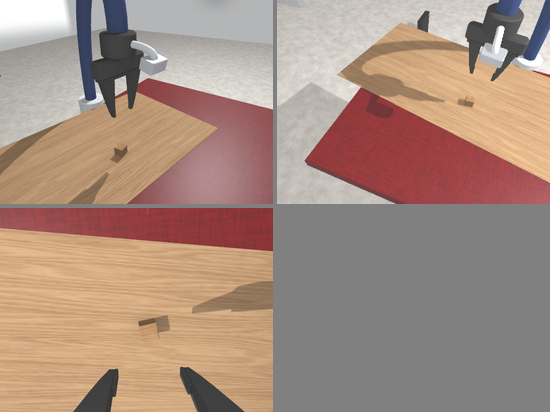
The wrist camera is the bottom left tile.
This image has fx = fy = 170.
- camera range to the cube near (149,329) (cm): 22
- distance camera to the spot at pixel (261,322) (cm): 25
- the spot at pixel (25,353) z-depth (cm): 24
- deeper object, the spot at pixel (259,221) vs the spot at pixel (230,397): spot at pixel (230,397)
